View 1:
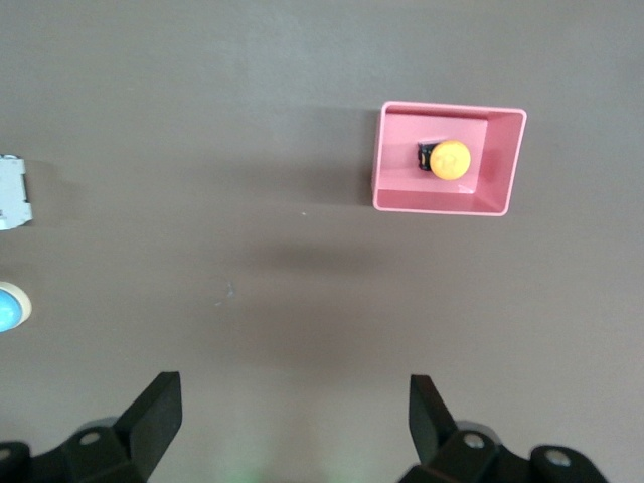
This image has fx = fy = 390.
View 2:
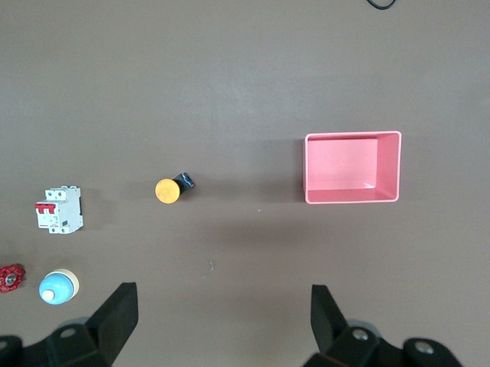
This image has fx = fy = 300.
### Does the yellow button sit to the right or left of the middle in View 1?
Right.

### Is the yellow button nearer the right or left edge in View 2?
Left.

